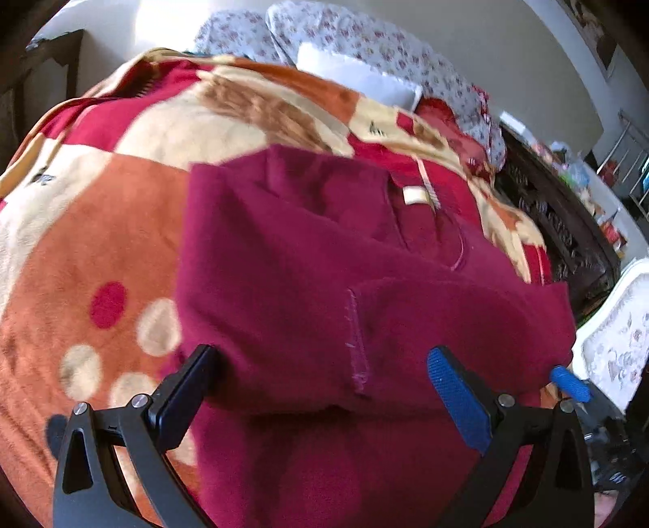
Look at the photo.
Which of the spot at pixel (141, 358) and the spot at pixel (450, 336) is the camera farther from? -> the spot at pixel (450, 336)
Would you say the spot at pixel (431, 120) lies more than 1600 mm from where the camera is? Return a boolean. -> false
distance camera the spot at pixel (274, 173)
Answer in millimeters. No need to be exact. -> 169 mm
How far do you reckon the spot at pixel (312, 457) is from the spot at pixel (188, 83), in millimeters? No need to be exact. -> 425 mm
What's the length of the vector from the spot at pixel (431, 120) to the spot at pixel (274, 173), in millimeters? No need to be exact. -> 803 mm
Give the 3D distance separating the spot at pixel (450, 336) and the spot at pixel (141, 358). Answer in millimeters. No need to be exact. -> 207 mm
